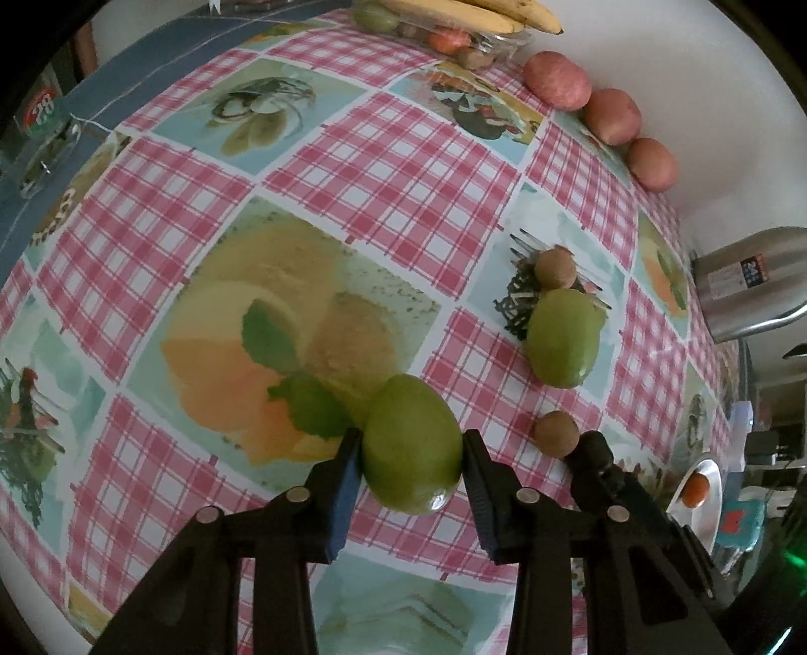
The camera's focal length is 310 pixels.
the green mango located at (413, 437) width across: 35 mm.
